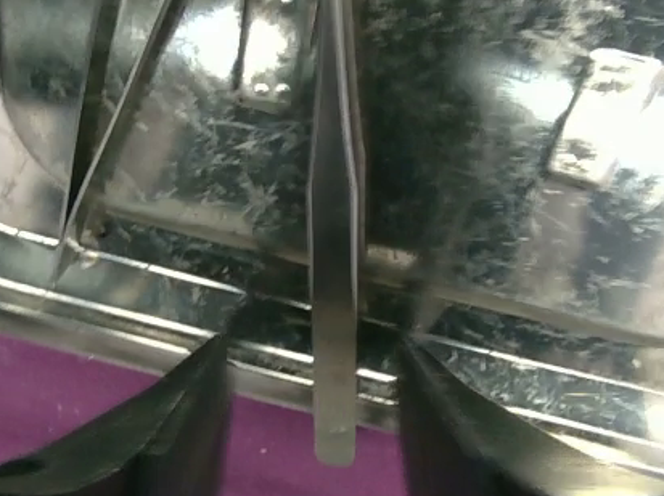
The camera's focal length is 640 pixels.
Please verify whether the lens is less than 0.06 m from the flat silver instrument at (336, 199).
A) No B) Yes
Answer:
A
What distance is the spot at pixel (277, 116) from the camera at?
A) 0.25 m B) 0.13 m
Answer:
B
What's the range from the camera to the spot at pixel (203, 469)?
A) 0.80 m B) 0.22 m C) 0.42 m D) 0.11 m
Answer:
D
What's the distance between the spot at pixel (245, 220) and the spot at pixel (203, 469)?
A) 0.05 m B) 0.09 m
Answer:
A
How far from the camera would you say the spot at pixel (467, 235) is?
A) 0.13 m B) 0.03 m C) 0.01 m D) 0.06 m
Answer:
A
